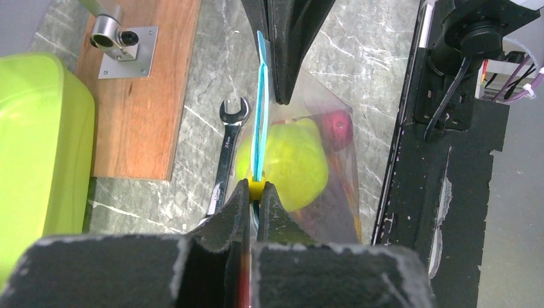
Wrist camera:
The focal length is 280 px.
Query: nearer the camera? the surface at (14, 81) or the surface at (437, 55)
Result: surface at (437, 55)
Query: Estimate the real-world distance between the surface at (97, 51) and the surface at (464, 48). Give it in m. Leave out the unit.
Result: 0.563
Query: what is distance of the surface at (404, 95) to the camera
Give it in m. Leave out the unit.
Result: 0.392
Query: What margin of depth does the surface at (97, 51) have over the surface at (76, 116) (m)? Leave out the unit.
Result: 0.097
